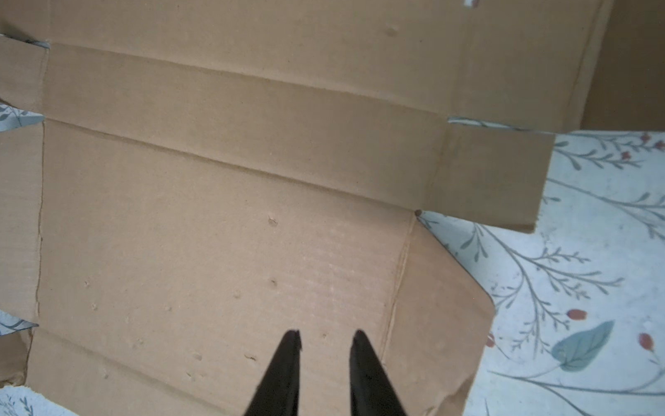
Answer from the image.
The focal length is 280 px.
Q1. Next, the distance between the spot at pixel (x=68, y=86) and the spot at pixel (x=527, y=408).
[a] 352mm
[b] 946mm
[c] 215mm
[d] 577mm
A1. [a]

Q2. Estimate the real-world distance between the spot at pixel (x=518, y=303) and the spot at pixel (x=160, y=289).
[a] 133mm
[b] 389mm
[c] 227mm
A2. [c]

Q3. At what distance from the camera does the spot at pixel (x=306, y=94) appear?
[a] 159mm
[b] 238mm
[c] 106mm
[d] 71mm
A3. [a]

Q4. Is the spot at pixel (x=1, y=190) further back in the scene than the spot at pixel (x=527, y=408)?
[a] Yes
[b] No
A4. [a]

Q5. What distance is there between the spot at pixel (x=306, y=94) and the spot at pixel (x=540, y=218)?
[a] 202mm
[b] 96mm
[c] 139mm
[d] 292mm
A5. [c]

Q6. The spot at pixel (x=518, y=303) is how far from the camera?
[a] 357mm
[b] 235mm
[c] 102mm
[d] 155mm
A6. [d]

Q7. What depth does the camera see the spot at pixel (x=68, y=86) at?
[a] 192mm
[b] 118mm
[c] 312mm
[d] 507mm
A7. [a]

